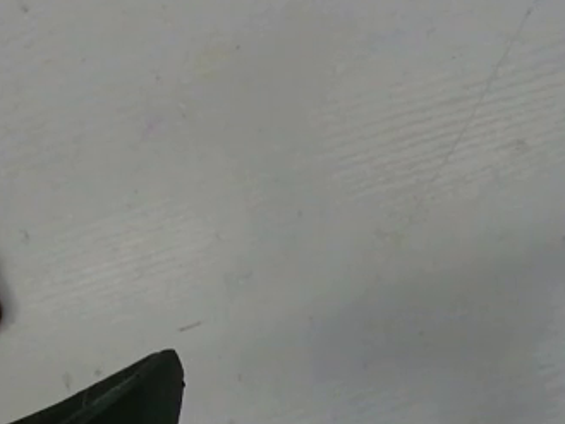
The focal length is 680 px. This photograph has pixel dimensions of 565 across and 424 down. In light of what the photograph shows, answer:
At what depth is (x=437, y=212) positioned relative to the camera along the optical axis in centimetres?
25.7

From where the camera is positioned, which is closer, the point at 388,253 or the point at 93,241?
the point at 388,253

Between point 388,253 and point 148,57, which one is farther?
point 148,57

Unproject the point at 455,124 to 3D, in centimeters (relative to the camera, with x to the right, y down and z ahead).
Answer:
(6.6, -3.3, 25.5)

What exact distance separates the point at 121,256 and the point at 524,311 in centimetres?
16.6

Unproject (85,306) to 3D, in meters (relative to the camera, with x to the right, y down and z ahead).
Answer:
(-0.083, 0.041, 0.297)

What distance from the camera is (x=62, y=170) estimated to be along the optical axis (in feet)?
0.98

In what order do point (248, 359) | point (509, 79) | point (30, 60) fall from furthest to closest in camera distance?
point (30, 60)
point (248, 359)
point (509, 79)

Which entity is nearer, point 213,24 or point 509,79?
point 509,79

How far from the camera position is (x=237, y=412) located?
28.0 cm

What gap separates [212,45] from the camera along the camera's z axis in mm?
281

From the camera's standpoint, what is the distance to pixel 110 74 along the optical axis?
0.29 m

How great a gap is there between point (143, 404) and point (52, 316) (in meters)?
0.19

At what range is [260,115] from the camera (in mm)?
276

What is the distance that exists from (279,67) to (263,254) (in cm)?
7.3

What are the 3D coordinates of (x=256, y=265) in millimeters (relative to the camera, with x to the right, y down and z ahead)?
(-10, 22, 277)

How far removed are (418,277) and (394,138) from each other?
0.179 feet

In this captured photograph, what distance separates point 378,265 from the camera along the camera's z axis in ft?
0.86

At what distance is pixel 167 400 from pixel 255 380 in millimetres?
143

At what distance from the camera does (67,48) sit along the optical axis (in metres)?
0.30

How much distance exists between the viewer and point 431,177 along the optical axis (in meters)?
0.26

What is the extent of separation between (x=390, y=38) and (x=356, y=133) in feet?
0.12

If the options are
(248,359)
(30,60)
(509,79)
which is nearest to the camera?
(509,79)
